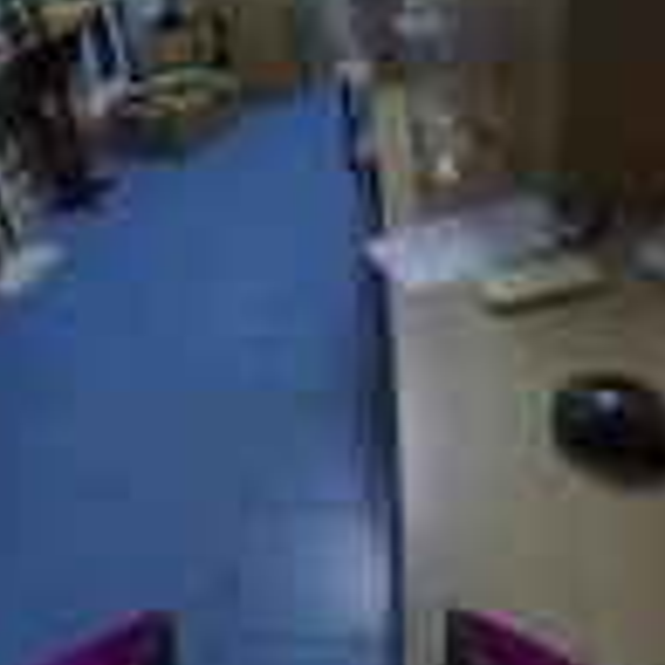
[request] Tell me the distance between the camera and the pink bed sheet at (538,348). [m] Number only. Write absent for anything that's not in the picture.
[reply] absent
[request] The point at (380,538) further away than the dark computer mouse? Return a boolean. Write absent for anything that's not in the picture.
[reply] True
